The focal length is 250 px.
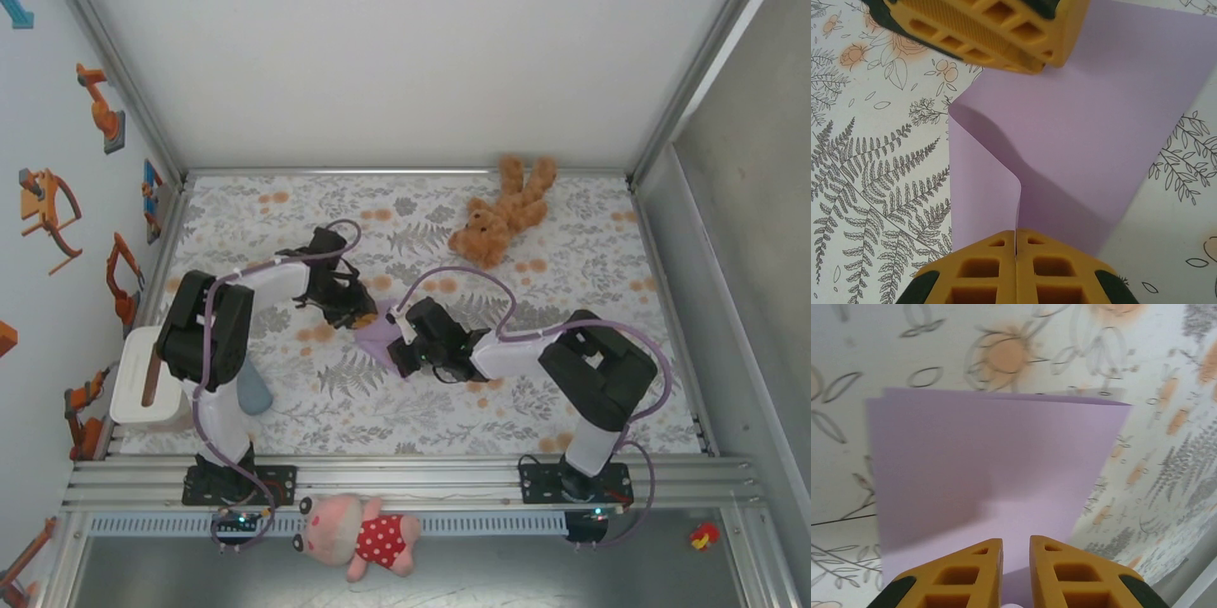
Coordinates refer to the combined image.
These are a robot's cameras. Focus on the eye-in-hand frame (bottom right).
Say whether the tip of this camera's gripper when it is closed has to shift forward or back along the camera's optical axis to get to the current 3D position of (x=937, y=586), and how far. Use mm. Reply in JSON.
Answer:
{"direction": "back", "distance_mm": 34}

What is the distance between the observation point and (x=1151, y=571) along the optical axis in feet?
1.349

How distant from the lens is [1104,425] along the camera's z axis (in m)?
0.115

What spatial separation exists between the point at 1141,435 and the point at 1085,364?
7.3cm

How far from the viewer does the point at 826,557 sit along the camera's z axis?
0.073 m

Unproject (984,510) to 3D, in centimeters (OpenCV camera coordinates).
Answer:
(-1.1, 2.2, 10.0)

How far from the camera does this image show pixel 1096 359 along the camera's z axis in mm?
91

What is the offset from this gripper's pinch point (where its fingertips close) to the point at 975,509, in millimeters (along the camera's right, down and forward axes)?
(-16, -14, 4)

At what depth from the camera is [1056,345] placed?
3.08 inches

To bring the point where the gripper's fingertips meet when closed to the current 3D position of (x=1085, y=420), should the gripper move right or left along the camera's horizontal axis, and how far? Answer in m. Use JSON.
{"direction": "right", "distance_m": 0.029}

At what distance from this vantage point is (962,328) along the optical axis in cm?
6.1

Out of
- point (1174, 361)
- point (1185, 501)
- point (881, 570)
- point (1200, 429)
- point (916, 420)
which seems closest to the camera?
point (916, 420)

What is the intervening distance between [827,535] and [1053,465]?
8.3 centimetres

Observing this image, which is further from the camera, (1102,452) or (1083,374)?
(1102,452)

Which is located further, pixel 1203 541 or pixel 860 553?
pixel 1203 541

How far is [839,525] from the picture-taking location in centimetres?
7.0

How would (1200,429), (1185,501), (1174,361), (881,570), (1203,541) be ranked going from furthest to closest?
(1203,541)
(1185,501)
(1200,429)
(1174,361)
(881,570)

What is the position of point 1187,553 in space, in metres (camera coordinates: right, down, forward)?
(0.389, 0.216, 0.548)

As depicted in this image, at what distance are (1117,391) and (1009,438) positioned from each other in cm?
5.5

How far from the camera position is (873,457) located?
0.214 feet

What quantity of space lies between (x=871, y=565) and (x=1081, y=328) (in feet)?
0.345

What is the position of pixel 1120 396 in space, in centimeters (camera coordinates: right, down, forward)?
(4.9, -2.7, 11.1)

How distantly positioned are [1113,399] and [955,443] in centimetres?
7.3

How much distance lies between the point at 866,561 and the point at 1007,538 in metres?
0.060

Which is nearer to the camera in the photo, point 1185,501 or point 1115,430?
point 1115,430

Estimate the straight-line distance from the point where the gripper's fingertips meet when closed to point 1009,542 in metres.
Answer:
0.031

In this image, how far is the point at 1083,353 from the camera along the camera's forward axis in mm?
86
